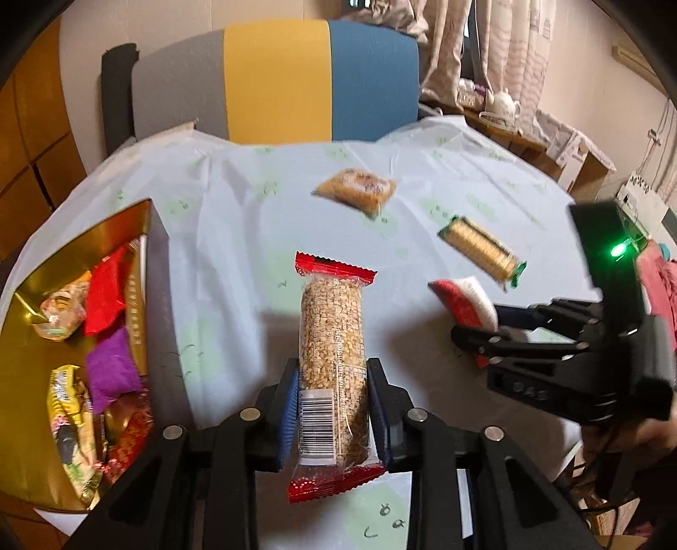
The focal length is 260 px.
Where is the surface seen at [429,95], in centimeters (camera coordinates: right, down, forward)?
(43.8, -90.2, 85.5)

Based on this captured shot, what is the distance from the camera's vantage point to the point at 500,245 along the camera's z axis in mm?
249

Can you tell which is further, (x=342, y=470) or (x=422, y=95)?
(x=422, y=95)

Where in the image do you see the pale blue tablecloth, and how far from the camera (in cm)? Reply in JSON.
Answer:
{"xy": [237, 220], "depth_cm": 26.1}

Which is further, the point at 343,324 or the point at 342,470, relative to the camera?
the point at 343,324

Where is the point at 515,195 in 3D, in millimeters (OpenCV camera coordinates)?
(350, -192, 381)

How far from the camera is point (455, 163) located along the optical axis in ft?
1.393

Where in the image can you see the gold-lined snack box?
(26, 305)

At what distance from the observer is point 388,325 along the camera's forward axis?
19.4 cm

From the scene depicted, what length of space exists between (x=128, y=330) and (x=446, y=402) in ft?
0.807

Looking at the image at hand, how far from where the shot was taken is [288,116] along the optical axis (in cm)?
75.8

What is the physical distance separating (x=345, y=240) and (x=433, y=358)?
13.9cm

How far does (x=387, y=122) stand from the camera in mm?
836

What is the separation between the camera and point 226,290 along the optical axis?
0.204 m

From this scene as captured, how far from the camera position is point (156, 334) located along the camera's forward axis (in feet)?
0.440

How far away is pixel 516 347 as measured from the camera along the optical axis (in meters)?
0.124

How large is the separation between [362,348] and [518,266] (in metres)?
0.231

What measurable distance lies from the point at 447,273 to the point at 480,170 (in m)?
0.356

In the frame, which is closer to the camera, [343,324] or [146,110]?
[343,324]
